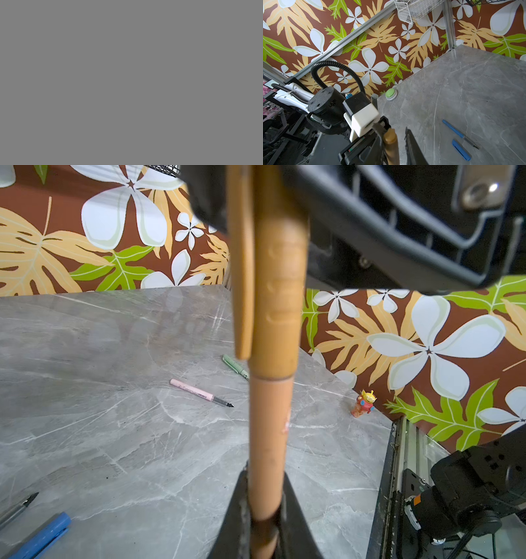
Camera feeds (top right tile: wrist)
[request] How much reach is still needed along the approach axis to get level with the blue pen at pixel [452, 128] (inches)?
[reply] 6.5 inches
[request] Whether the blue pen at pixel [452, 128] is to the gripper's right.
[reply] yes
